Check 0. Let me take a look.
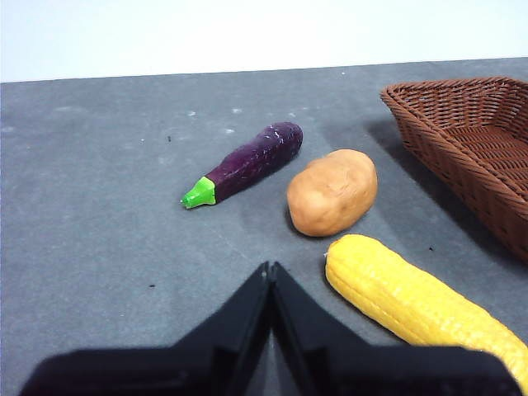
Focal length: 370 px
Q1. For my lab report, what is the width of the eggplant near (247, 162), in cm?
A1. 3.9 cm.

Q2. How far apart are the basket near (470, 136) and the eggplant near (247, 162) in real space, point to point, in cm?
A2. 28.4 cm.

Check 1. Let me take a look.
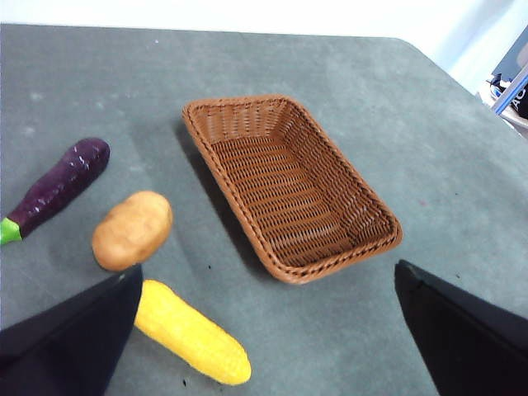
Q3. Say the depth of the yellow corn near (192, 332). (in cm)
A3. 33.1 cm.

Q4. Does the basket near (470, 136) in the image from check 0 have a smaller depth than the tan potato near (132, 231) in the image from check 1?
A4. No.

